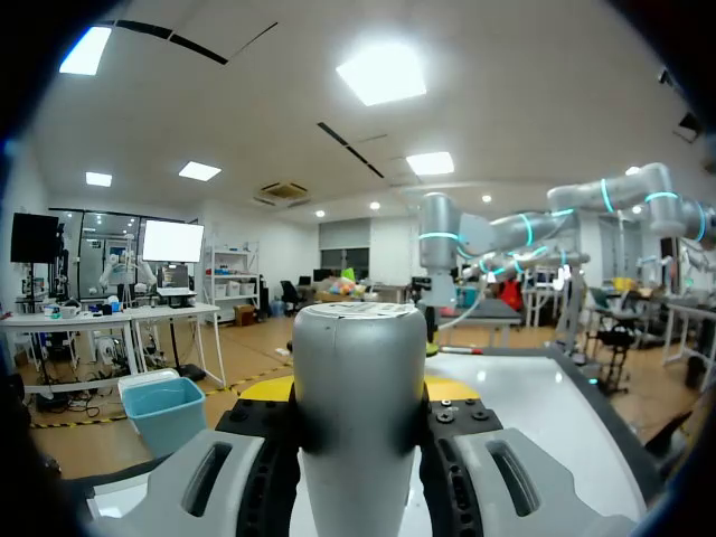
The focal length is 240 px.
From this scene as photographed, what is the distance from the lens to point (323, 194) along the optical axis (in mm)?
4392

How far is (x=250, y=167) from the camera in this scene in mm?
2996

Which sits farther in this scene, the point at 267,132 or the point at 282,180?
the point at 282,180

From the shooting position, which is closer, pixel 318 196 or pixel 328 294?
pixel 328 294

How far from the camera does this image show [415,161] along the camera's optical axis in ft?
9.847

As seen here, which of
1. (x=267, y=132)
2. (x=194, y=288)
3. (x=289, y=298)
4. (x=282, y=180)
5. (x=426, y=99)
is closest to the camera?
(x=426, y=99)

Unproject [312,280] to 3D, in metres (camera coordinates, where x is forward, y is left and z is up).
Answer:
(6.048, 1.316, -0.082)

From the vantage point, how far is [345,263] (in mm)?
5710

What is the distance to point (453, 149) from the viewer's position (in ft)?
8.495

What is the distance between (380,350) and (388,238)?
211.38 inches

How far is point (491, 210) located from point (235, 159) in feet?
16.485

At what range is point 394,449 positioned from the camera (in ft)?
0.228

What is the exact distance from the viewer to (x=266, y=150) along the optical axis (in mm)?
2608

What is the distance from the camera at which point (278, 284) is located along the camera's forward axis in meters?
5.375

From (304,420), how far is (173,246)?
7.577 feet

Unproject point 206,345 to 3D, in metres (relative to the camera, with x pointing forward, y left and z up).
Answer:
(2.679, 2.187, -0.948)

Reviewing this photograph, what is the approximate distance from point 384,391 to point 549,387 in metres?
0.572
